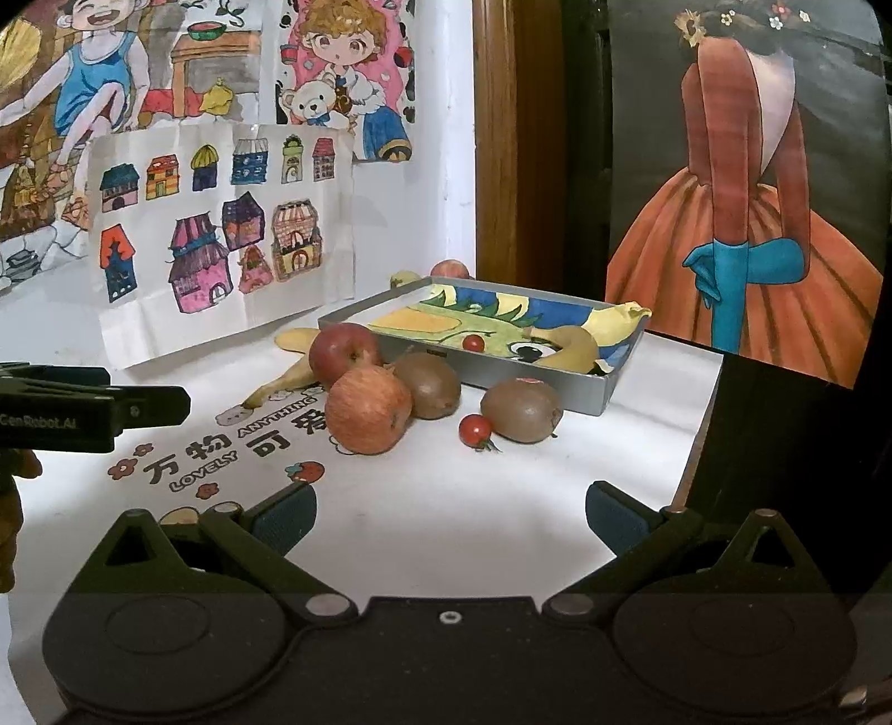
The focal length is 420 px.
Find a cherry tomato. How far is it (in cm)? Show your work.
Location: (475, 431)
Opposite edges: (471, 415), (480, 451)
Span in pixels = √((480 − 471)² + (451 − 415)²) = 37 px
True span ≈ 2.8 cm
Distance from the camera = focal length × true span / span in pixels = 420 × 2.8 / 37 = 31.8 cm
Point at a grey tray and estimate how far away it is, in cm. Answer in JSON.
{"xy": [583, 394], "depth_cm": 34.1}
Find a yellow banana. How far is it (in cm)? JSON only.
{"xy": [299, 376], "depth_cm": 39.6}
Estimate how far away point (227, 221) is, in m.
0.41
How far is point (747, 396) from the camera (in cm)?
70.9
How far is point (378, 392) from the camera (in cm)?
29.0
